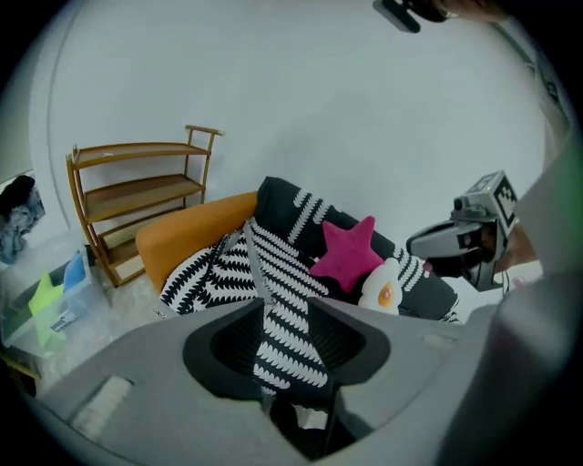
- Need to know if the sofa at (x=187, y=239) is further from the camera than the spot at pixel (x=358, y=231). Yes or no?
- No.
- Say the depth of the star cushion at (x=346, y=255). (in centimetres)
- The camera is separated from the star cushion at (x=346, y=255) by 52.6 centimetres.
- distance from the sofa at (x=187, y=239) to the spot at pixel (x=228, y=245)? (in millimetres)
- The sofa at (x=187, y=239) and the spot at pixel (x=228, y=245) sit about 172 millimetres from each other.
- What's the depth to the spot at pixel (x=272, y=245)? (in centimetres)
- In camera coordinates, the spot at pixel (x=272, y=245) has a depth of 66.9 centimetres.
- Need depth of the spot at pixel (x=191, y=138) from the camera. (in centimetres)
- The z-distance from the camera to the spot at pixel (x=191, y=138) is 68.9 centimetres.
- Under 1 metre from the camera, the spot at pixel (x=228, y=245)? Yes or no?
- Yes.
